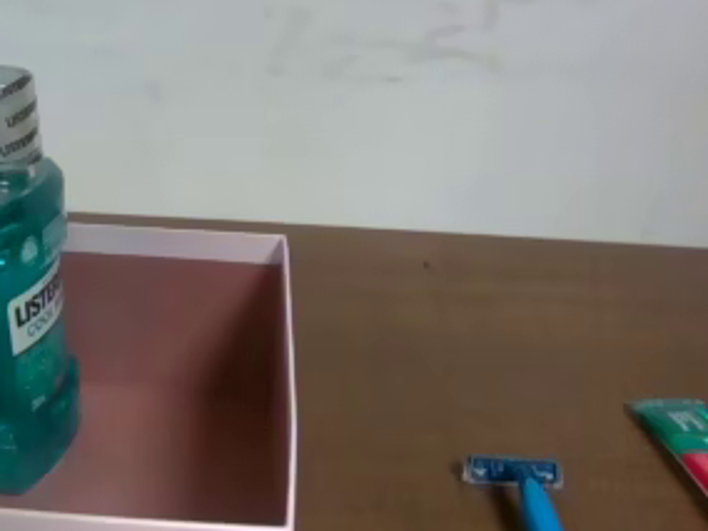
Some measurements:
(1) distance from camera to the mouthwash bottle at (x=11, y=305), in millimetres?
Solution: 291 mm.
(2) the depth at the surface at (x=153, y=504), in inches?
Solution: 13.3 in.
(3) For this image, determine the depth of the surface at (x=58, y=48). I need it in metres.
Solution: 0.559 m.
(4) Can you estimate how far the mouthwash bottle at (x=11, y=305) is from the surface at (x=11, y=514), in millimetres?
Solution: 112 mm.
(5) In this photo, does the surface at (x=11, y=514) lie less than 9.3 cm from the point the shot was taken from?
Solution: No.
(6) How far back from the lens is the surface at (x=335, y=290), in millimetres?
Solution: 543 mm.
